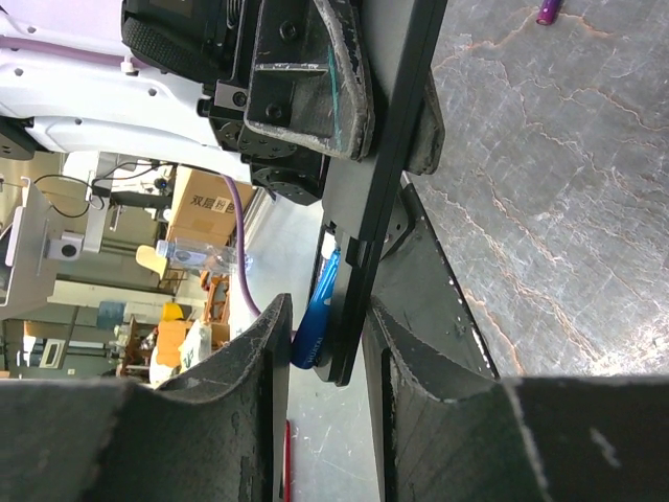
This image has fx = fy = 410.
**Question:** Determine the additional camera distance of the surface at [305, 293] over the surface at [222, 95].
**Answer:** 41.3 cm

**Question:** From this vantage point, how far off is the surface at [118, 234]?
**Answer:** 519.9 cm

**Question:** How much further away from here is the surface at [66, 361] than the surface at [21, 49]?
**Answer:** 447.4 cm

